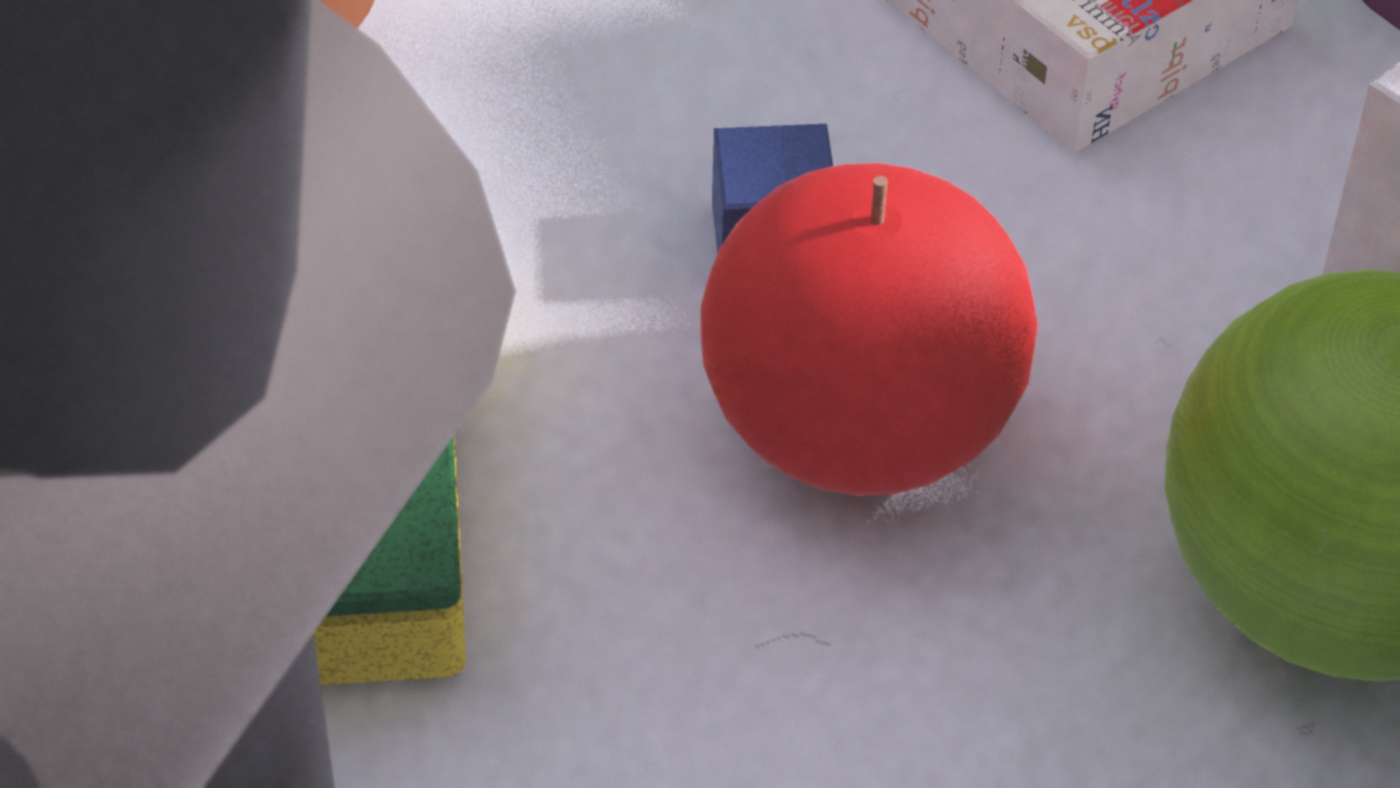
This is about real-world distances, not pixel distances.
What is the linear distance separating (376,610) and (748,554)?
0.255ft

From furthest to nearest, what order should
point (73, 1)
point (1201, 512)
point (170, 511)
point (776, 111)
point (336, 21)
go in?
point (776, 111), point (1201, 512), point (336, 21), point (170, 511), point (73, 1)

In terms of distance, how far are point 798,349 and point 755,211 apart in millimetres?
34

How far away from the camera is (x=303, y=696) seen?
38.4 cm

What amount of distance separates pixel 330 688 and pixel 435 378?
0.686ft

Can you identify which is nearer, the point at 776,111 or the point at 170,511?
the point at 170,511

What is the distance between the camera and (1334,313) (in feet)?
1.733

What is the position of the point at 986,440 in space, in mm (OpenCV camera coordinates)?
(54, 9, 565)

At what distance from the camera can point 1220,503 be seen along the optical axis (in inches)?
20.74

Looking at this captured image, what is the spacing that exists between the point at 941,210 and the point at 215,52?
296mm

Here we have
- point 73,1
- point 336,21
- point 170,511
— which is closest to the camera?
point 73,1

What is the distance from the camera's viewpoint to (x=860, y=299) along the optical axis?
54.5cm

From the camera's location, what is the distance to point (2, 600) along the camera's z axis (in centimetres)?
30.1

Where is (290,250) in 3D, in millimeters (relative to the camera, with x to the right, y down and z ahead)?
(-44, -15, 325)

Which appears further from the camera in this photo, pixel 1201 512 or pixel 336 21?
pixel 1201 512

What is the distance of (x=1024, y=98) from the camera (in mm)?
653

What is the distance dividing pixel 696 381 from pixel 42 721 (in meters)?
0.311

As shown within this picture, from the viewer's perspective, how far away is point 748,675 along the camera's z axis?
55.7 cm

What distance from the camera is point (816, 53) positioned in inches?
26.32

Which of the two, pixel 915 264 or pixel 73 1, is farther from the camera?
pixel 915 264

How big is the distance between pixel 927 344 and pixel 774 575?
0.058 m

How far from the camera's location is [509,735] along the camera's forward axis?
0.548 meters

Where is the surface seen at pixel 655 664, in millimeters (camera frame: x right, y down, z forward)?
(-8, 50, 559)
